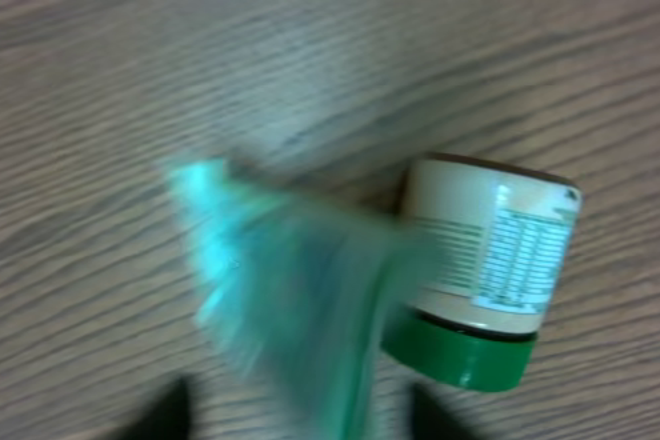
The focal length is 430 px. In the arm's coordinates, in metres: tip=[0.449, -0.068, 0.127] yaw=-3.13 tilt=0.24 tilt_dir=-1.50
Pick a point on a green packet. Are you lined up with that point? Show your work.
Green packet: at (312, 268)
Going straight down, the gripper lands at: (309, 262)
Error right in the image ≈ 0.002 m
Error up in the image ≈ -0.004 m
Image right, in the arm's axes = (cos(yaw), sin(yaw)) = (cos(-3.13), sin(-3.13)) = (-1.000, -0.012)
Image up, in the arm's axes = (-sin(yaw), cos(yaw)) = (0.012, -1.000)
Move = error right · image right + error up · image up = 0.002 · (-1.000, -0.012) + (-0.004) · (0.012, -1.000) = (-0.002, 0.004) m
Goal = tip + move = (0.449, -0.068) + (-0.002, 0.004) = (0.447, -0.064) m
Length of the move = √((-0.002)² + 0.004²) = 0.004 m
Lined up (within 0.02 m)? 0.004 < 0.02, so yes
